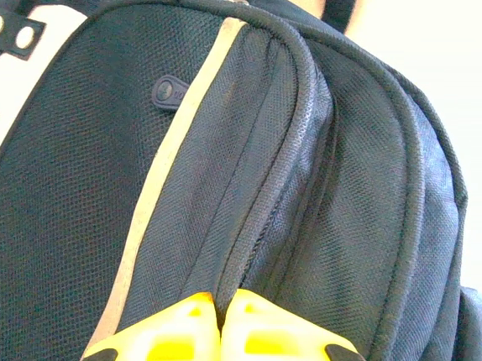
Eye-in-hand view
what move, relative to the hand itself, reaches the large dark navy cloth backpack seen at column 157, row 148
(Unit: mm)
Move 25 millimetres to the left, 31 millimetres up and 53 millimetres forward.
